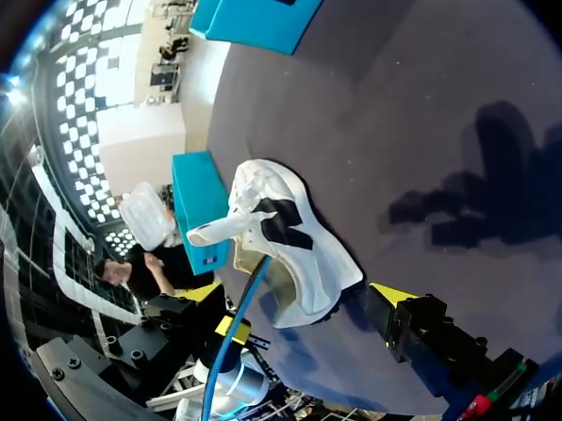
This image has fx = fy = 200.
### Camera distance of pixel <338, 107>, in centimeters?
~21.1 centimeters.

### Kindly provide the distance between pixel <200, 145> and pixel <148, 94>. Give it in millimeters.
~4050 millimeters.

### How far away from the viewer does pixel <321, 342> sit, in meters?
~0.347 meters.

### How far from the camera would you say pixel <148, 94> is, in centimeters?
~485.9 centimeters.

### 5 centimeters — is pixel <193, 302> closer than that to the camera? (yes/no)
No.

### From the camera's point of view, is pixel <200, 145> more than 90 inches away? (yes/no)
Yes.

